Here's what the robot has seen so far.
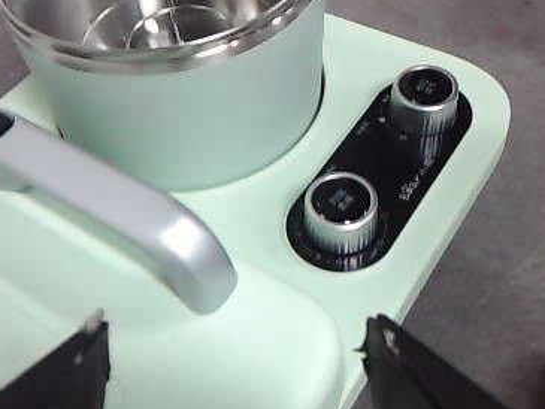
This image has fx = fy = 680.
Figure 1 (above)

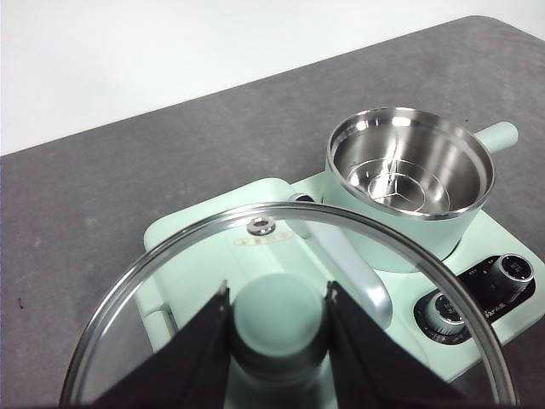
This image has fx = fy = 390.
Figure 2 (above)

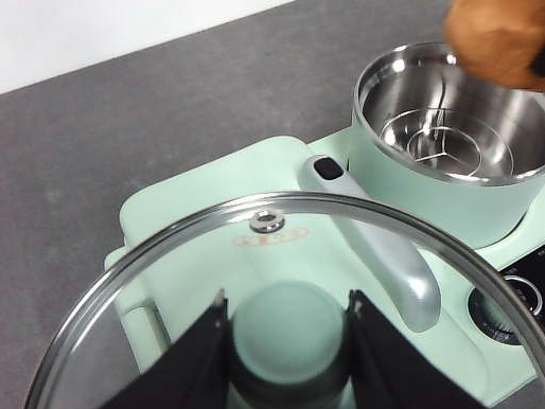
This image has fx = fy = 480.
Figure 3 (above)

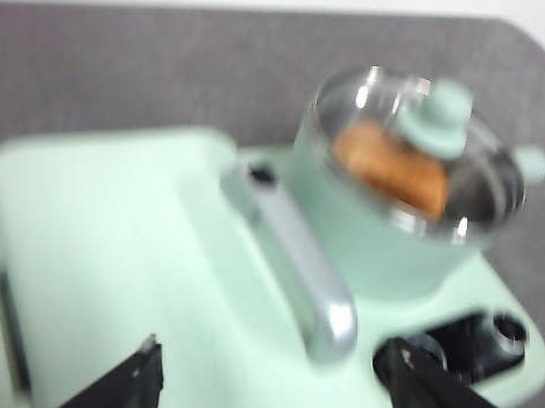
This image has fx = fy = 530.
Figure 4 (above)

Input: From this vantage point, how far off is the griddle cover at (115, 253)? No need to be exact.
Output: 296 mm
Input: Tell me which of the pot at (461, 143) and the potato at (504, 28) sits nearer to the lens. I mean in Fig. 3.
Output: the potato
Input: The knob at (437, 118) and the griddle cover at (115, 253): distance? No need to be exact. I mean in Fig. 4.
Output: 210 mm
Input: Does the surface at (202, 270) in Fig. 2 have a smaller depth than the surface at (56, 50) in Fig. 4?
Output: yes
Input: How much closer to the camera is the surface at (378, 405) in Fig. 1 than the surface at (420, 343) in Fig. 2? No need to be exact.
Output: 225 mm
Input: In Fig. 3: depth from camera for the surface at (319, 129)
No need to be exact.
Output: 544 mm
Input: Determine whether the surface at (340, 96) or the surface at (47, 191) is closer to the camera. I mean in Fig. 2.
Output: the surface at (47, 191)
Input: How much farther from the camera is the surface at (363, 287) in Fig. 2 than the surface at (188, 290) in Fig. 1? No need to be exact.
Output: 46 mm
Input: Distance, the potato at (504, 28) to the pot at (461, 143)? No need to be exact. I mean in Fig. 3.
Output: 234 mm
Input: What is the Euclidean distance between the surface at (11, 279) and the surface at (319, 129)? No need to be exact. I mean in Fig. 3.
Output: 340 mm
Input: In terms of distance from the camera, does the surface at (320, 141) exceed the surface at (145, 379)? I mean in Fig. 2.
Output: yes
